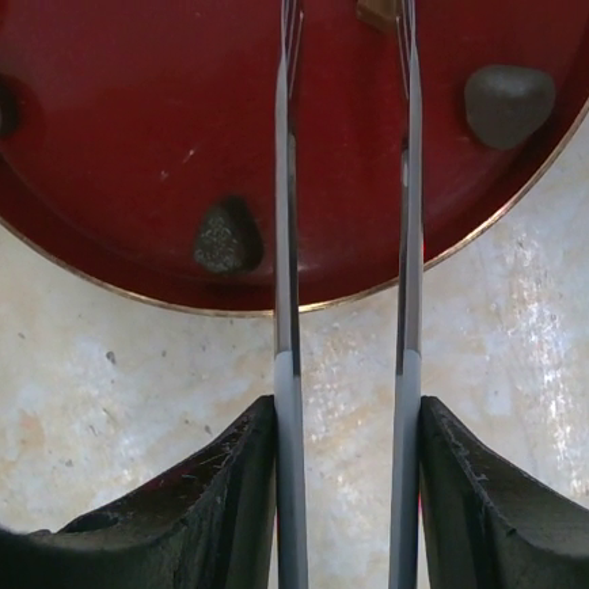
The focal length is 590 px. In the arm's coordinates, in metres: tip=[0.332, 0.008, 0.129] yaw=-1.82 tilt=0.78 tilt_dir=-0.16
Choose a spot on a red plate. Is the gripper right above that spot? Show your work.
Red plate: at (140, 78)
Where the gripper would land: (379, 351)
Error right in the image ≈ -0.102 m
Error up in the image ≈ 0.117 m
Image right, in the arm's axes = (cos(yaw), sin(yaw)) = (cos(-1.82), sin(-1.82)) = (-0.247, -0.969)
Image up, in the arm's axes = (-sin(yaw), cos(yaw)) = (0.969, -0.247)
Move = error right × image right + error up × image up = -0.102 × (-0.247, -0.969) + 0.117 × (0.969, -0.247) = (0.139, 0.070) m
Target = tip + move = (0.332, 0.008) + (0.139, 0.070) = (0.471, 0.078) m
Length of the move = √(0.139² + 0.070²) = 0.156 m
Lined up (within 0.02 m)? 0.156 ≥ 0.02, so no
